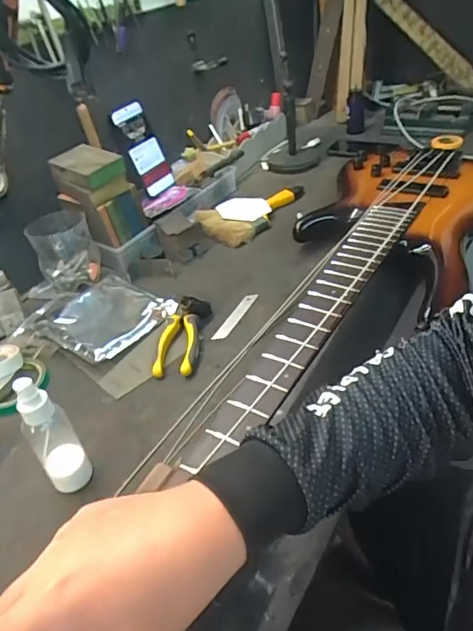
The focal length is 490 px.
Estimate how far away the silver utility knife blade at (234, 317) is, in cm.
67.7
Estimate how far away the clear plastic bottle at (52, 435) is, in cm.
45.9
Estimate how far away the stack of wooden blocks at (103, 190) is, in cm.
77.4
